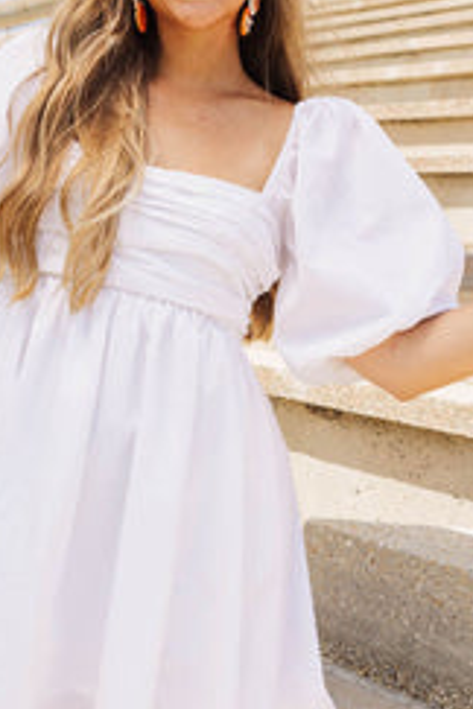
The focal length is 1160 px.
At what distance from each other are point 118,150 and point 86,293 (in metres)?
0.16

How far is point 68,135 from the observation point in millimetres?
1321

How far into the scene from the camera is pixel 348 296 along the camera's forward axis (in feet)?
4.29

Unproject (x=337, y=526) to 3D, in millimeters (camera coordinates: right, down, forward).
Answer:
(139, 237, 1588)

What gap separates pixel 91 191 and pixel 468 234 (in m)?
1.73

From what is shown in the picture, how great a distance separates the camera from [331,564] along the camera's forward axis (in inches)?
61.9

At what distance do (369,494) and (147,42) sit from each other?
0.94m

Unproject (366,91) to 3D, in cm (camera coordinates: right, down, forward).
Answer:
(48, -96, 457)

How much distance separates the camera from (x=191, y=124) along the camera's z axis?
1396 mm

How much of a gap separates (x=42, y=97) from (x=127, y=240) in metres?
0.20

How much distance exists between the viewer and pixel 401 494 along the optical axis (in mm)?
2038

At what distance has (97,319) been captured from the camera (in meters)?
1.25

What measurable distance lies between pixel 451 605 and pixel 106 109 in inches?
27.9

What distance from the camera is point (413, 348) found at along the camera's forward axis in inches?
51.3

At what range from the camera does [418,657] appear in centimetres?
144

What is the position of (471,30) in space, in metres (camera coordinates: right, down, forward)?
(0.92, -1.24, 4.85)

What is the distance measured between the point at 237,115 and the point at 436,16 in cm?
437

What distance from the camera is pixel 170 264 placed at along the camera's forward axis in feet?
4.23
